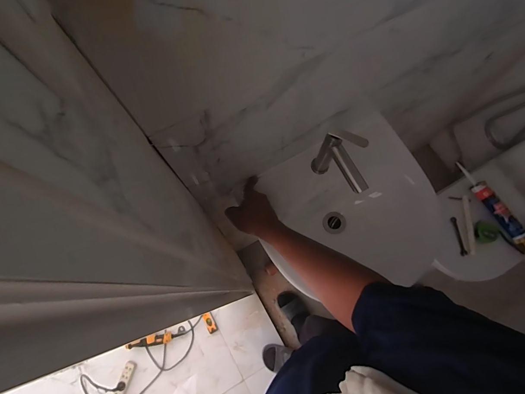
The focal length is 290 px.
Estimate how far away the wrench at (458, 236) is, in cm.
104.6
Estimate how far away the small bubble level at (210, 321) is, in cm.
134.3
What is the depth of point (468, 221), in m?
1.04
